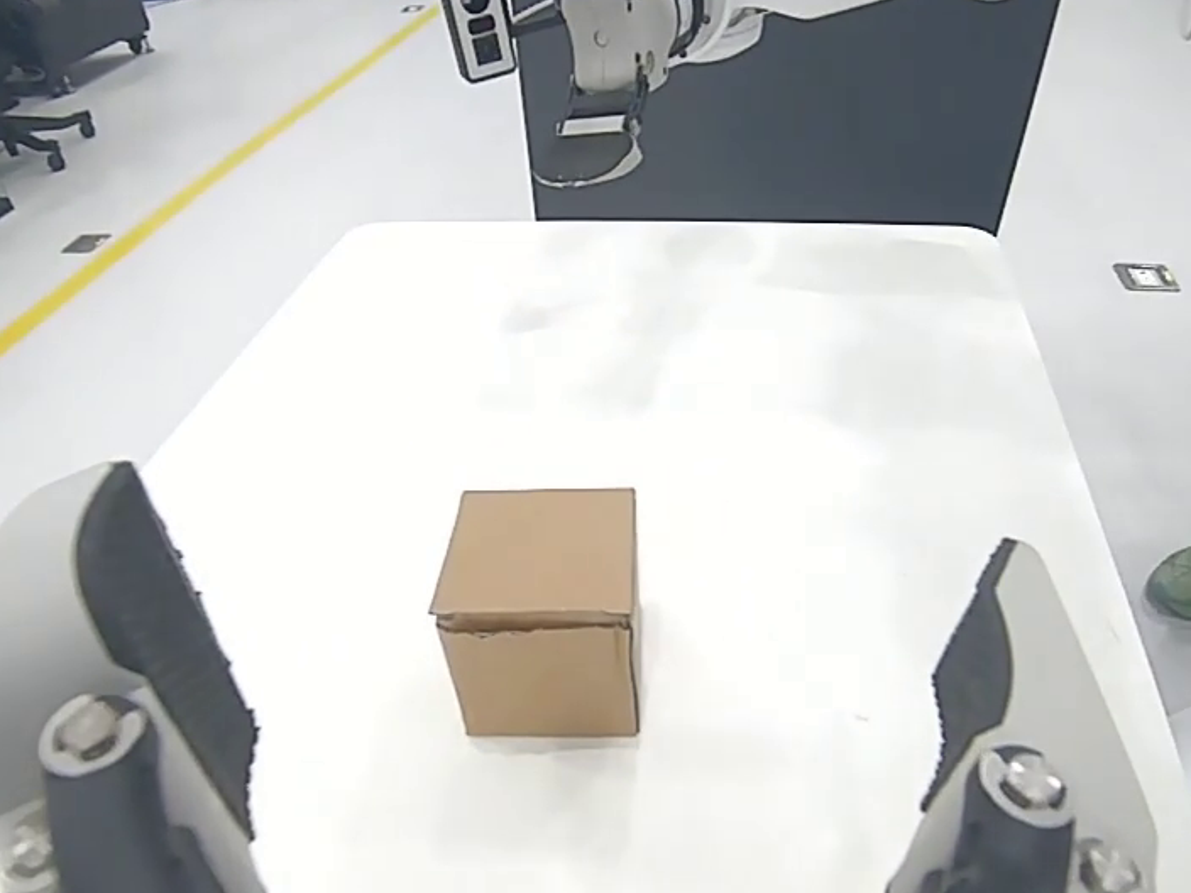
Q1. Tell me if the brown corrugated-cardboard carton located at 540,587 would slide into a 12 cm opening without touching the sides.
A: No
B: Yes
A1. B: Yes

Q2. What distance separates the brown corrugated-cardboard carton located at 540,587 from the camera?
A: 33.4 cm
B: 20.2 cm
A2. A: 33.4 cm

